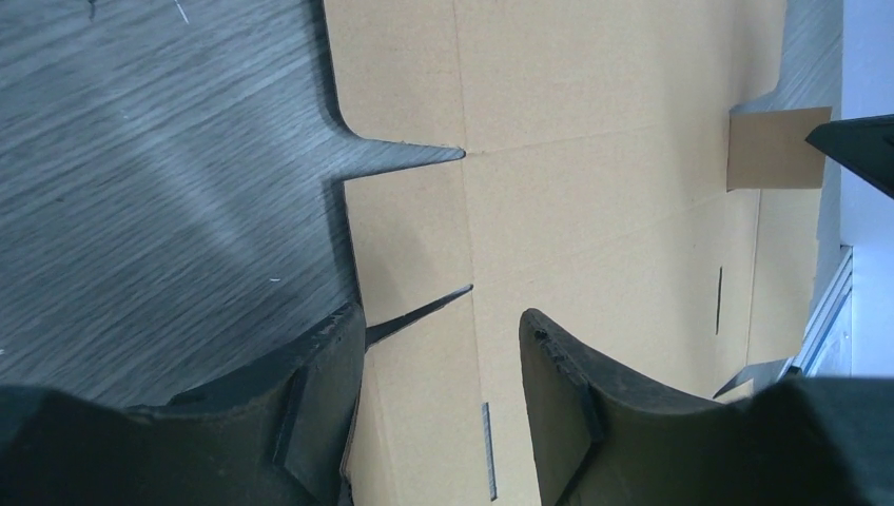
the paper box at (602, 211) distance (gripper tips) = 14.5 cm
